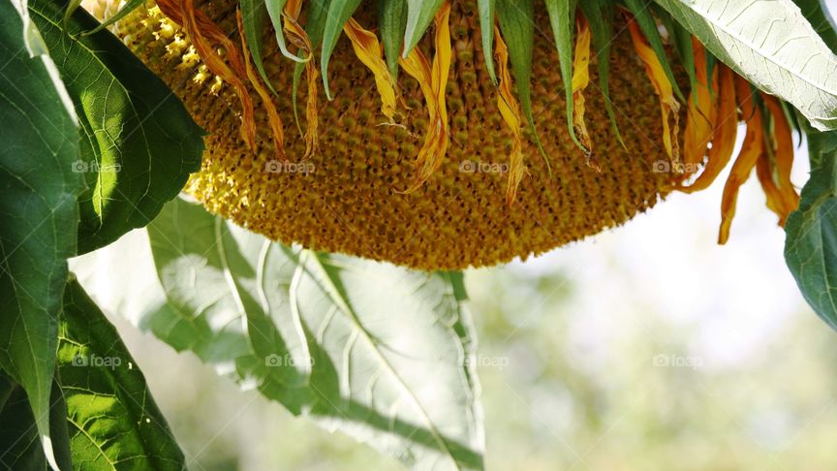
The camera sees the dried petal seen at 433,98 at a depth of 21 inches.
